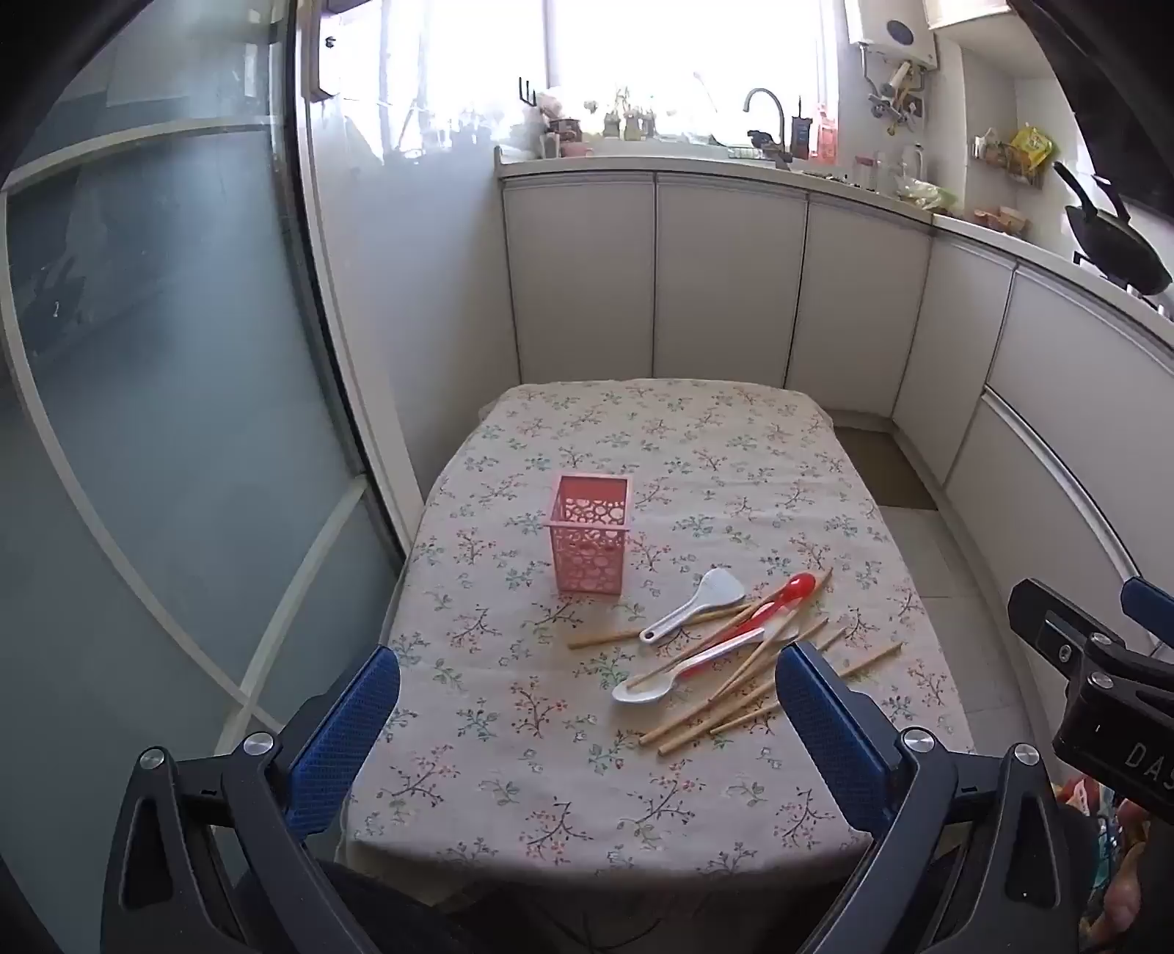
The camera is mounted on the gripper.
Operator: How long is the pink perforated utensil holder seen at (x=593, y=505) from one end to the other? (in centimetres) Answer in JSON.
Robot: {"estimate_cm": 12.1}
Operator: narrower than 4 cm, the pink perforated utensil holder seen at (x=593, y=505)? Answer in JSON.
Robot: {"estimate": false}
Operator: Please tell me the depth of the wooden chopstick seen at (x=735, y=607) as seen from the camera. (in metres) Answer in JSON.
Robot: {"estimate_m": 0.450}
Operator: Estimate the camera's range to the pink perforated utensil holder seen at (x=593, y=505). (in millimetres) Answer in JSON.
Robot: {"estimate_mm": 480}
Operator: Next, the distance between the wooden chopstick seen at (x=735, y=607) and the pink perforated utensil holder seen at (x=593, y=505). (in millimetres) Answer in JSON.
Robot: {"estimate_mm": 186}
